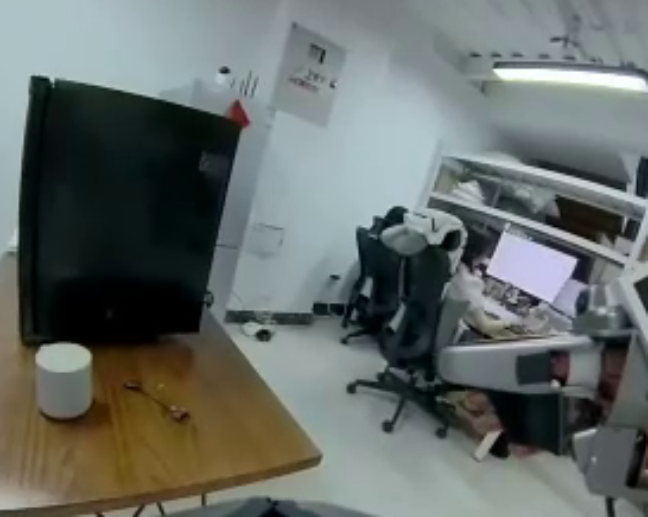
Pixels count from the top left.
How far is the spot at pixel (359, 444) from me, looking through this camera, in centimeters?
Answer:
169 cm.
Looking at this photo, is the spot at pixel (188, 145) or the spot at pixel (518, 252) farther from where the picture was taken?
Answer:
The spot at pixel (518, 252).
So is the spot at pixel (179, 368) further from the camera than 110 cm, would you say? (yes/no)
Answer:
No.
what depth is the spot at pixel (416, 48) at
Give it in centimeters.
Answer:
300 cm.
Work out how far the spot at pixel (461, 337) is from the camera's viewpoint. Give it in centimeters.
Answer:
178 cm.
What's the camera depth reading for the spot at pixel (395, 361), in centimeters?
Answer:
198 cm.
